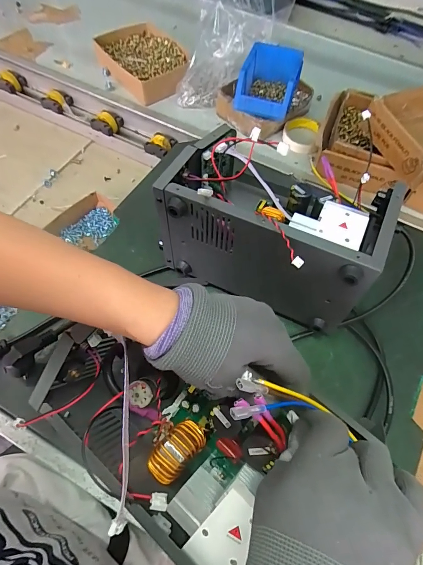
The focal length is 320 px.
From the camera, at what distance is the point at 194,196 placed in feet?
1.326

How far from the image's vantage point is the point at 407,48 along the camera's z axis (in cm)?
111.0

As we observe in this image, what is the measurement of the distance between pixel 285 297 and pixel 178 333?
279 millimetres

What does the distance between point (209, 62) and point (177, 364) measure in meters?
0.826

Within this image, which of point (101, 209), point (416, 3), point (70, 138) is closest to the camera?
point (101, 209)

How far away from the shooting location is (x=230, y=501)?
0.772ft

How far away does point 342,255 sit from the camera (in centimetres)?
35.3

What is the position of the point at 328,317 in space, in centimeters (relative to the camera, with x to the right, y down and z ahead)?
(16.3, 5.1, 43.9)

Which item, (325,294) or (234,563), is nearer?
(234,563)

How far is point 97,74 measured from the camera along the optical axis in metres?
0.830

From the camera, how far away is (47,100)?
2.728 ft

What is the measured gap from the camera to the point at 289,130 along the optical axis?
73.7cm

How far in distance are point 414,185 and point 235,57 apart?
522 mm

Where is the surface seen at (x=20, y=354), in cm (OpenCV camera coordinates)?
(-24.5, 9.6, 41.6)

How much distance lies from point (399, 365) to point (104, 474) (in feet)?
1.374

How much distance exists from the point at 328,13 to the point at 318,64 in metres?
0.444

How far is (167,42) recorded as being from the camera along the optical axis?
83.0 cm

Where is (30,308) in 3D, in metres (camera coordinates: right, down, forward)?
(-0.137, 0.022, 0.248)

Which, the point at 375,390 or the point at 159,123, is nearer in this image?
the point at 375,390

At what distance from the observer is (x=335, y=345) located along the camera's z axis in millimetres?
474

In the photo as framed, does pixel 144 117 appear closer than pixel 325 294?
No

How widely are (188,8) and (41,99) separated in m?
0.497

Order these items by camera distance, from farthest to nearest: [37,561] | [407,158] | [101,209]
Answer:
[101,209] > [407,158] > [37,561]
